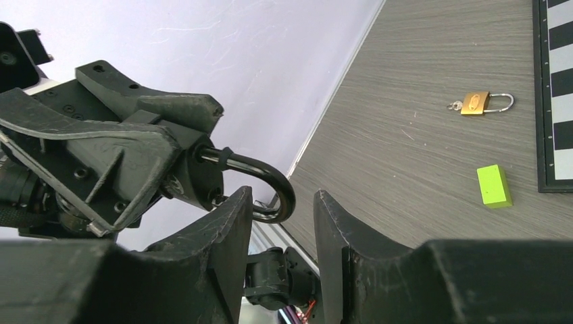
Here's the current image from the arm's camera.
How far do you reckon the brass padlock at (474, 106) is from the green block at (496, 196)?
Close to 14.7 cm.
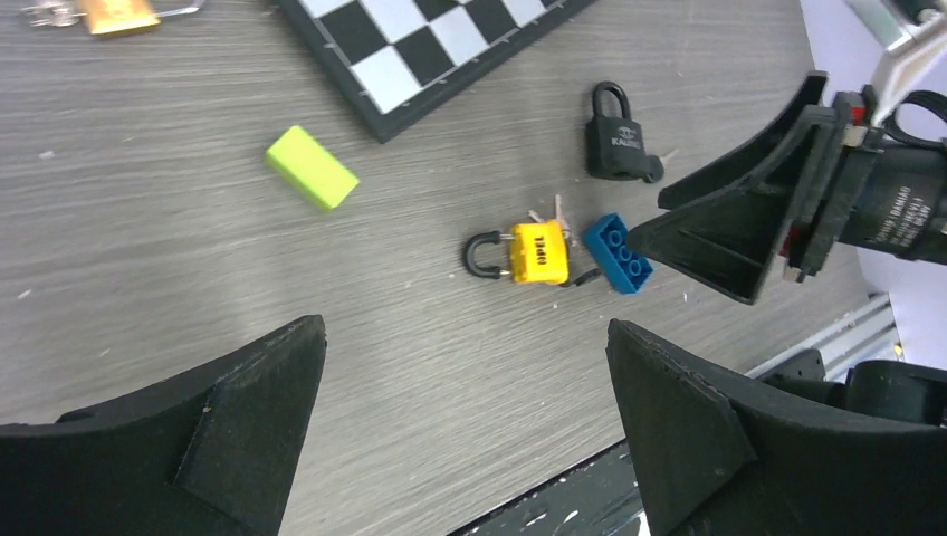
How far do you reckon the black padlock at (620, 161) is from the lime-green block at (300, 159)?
Close to 26.2 cm.
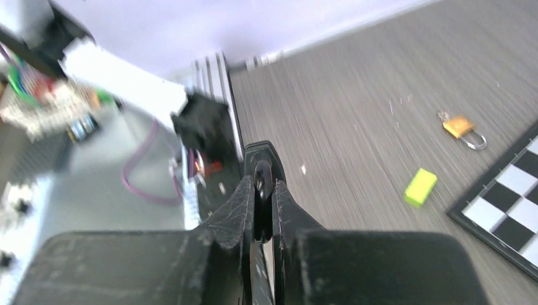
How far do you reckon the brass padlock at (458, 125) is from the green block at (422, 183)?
Close to 13.5 cm.
